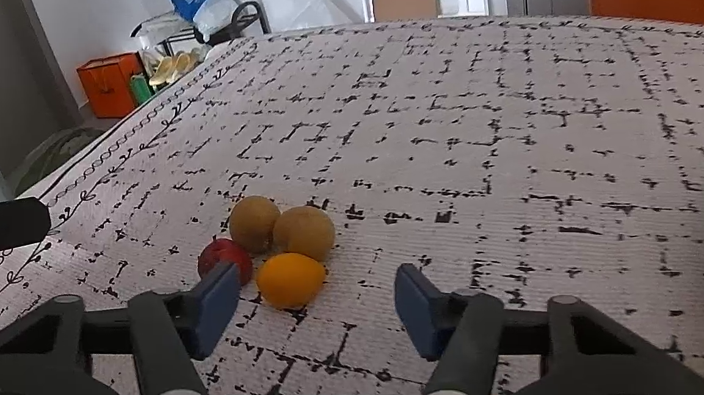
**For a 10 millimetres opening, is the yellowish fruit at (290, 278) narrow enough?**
No

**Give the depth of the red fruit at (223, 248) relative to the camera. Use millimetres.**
Approximately 204 millimetres

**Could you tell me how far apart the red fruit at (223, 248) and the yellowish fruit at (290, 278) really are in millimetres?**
Approximately 40 millimetres

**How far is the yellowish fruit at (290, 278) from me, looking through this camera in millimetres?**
Approximately 183 millimetres

